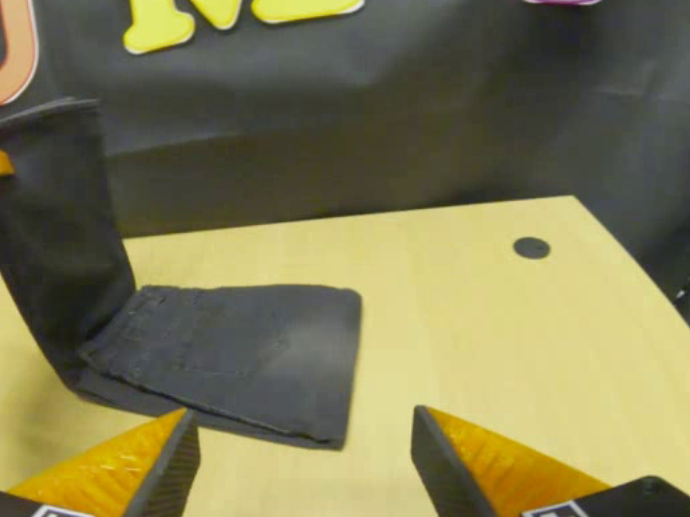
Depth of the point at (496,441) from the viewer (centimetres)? 12.1cm
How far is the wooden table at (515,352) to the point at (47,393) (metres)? 0.511m
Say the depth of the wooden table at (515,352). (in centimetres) 38.9cm
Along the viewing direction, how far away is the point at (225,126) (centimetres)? 58.1cm
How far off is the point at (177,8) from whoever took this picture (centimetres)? 48.4cm
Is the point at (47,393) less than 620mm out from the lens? Yes
